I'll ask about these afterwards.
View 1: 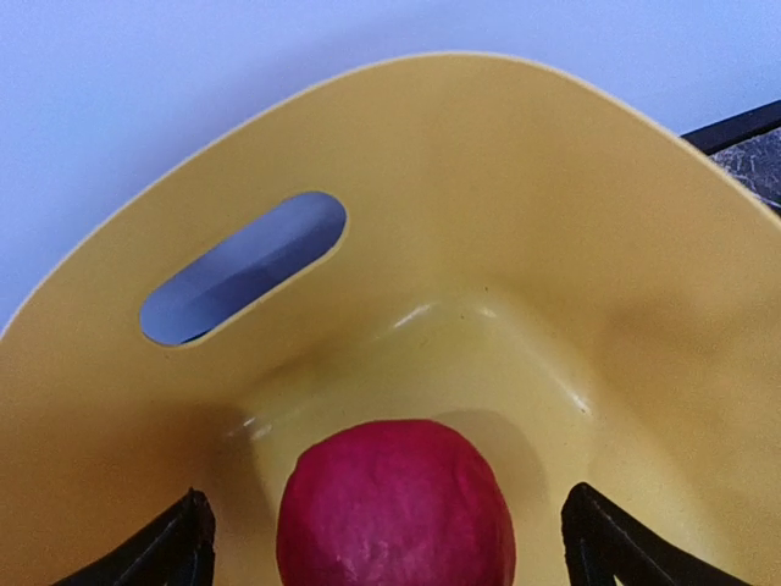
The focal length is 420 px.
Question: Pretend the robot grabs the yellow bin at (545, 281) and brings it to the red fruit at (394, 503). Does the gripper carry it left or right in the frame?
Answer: left

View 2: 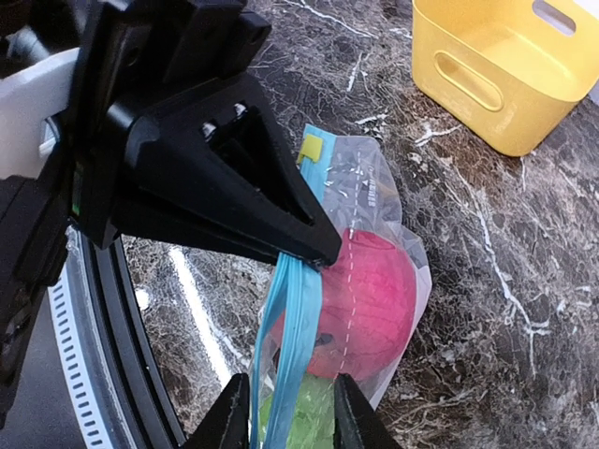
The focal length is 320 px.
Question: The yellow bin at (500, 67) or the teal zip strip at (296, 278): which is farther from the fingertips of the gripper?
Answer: yellow bin

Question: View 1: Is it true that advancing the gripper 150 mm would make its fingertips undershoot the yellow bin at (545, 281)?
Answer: no

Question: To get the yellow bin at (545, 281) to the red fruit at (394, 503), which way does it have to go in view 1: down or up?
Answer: down

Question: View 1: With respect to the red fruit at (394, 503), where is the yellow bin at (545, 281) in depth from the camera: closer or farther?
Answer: farther

